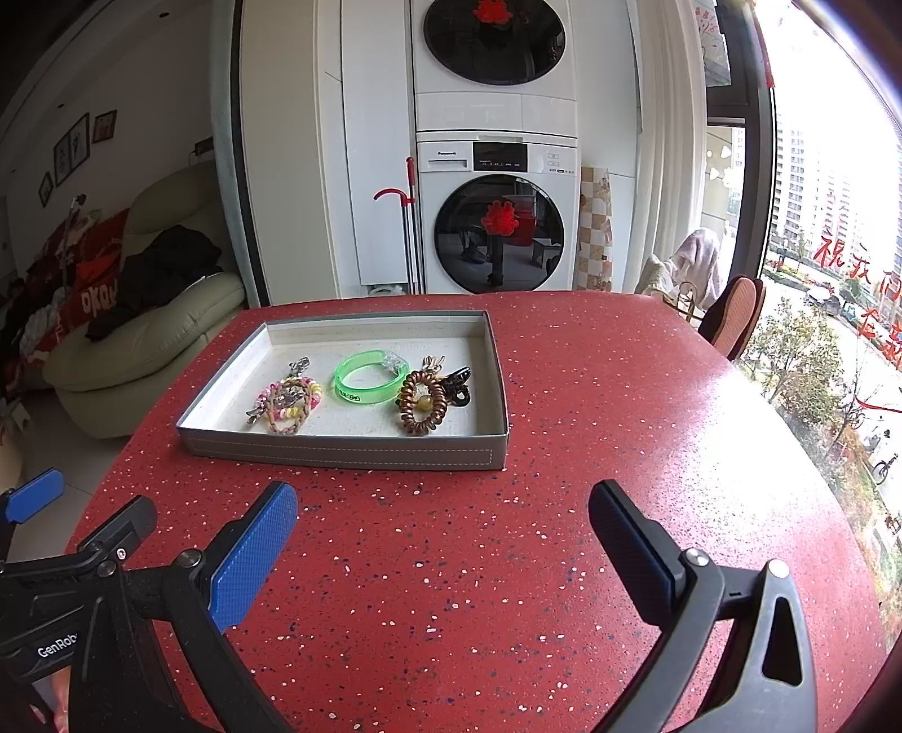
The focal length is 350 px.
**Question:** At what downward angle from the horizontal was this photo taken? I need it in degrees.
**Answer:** 33°

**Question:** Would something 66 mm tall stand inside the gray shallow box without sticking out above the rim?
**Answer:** No

